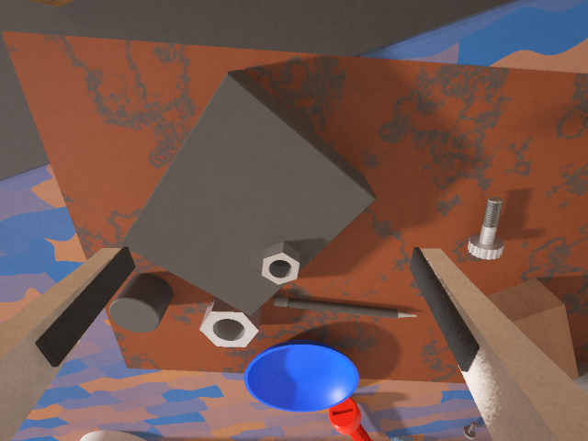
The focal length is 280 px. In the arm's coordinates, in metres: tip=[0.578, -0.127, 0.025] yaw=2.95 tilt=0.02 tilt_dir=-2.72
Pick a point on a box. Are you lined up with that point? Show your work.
Box: pixel (246, 196)
Where the gripper would land: (279, 188)
Gap right in the picture: about -0.016 m
Gap up in the picture: about -0.004 m
Picture right, in the arm's axes = (cos(yaw), sin(yaw)) = (cos(2.95), sin(2.95)) = (-0.982, 0.190)
Picture up, in the arm's axes = (-sin(yaw), cos(yaw)) = (-0.190, -0.982)
Move = gap right * picture right + gap up * picture up = -0.016 * (-0.982, 0.190) + (-0.004) * (-0.190, -0.982) = (0.016, 0.001) m
Target = tip + move = (0.578, -0.127) + (0.016, 0.001) = (0.594, -0.126) m
Length of the move = sqrt(0.016^2 + 0.001^2) = 0.016 m
Lined up (within 0.02 m)? 0.016 < 0.02, so yes
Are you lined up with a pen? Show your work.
Pen: pixel (340, 308)
Where the gripper would land: (279, 188)
Gap right in the picture: about 0.042 m
Gap up in the picture: about -0.113 m
Picture right, in the arm's axes = (cos(yaw), sin(yaw)) = (cos(2.95), sin(2.95)) = (-0.982, 0.190)
Picture up, in the arm's axes = (-sin(yaw), cos(yaw)) = (-0.190, -0.982)
Move = gap right * picture right + gap up * picture up = 0.042 * (-0.982, 0.190) + (-0.113) * (-0.190, -0.982) = (-0.020, 0.119) m
Target = tip + move = (0.578, -0.127) + (-0.020, 0.119) = (0.558, -0.008) m
Length of the move = sqrt((-0.020)^2 + 0.119^2) = 0.121 m
Lined up (within 0.02 m)? 0.121 >= 0.02, so no
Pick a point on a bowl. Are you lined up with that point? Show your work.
Bowl: pixel (301, 376)
Where the gripper would land: (279, 188)
Gap right in the picture: about 0.012 m
Gap up in the picture: about -0.204 m
Picture right, in the arm's axes = (cos(yaw), sin(yaw)) = (cos(2.95), sin(2.95)) = (-0.982, 0.190)
Picture up, in the arm's axes = (-sin(yaw), cos(yaw)) = (-0.190, -0.982)
Move = gap right * picture right + gap up * picture up = 0.012 * (-0.982, 0.190) + (-0.204) * (-0.190, -0.982) = (0.027, 0.203) m
Target = tip + move = (0.578, -0.127) + (0.027, 0.203) = (0.605, 0.076) m
Length of the move = sqrt(0.027^2 + 0.203^2) = 0.205 m
Lined up (within 0.02 m)? 0.205 >= 0.02, so no
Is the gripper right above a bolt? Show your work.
Bolt: pixel (487, 239)
Where the gripper would land: (279, 188)
Gap right in the picture: about 0.129 m
Gap up in the picture: about -0.045 m
Picture right, in the arm's axes = (cos(yaw), sin(yaw)) = (cos(2.95), sin(2.95)) = (-0.982, 0.190)
Picture up, in the arm's axes = (-sin(yaw), cos(yaw)) = (-0.190, -0.982)
Move = gap right * picture right + gap up * picture up = 0.129 * (-0.982, 0.190) + (-0.045) * (-0.190, -0.982) = (-0.118, 0.069) m
Target = tip + move = (0.578, -0.127) + (-0.118, 0.069) = (0.460, -0.058) m
Length of the move = sqrt((-0.118)^2 + 0.069^2) = 0.137 m
Lined up (within 0.02 m)? 0.137 >= 0.02, so no
